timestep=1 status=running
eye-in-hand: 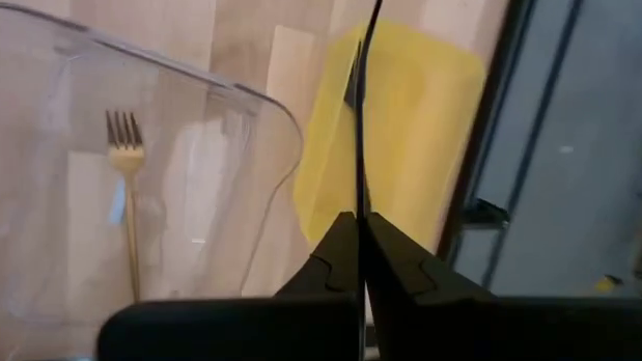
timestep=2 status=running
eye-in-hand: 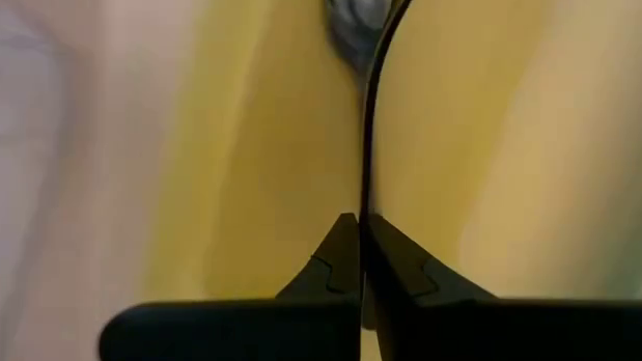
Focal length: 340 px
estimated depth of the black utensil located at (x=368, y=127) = 5.4 inches
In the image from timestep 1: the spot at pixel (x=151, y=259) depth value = 11.7 inches
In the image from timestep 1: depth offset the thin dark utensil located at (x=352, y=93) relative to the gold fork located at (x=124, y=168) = 2.3 inches
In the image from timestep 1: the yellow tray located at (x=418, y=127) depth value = 14.3 inches
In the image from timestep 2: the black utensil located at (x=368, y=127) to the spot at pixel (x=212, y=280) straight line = 3.6 inches
